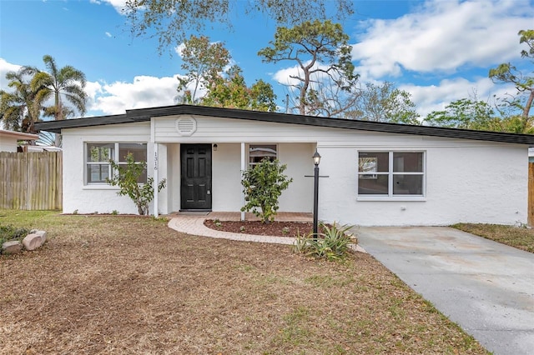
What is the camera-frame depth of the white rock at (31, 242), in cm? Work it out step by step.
Edges: (22, 242), (42, 242)
True size across the view ≈ 34.4 cm
Size in pixels = 42 − 22 = 20 px
Focal length ≈ 310 px
Depth = focal length × true size / size in pixels = 310 × 34.4 / 20 = 533.2 cm
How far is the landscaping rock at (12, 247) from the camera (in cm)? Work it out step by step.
Edges: (1, 248), (23, 247)
True size across the view ≈ 35.4 cm
Size in pixels = √((23 − 1)² + (248 − 247)²) = 22 px
Depth = focal length × true size / size in pixels = 310 × 35.4 / 22 = 498.8 cm
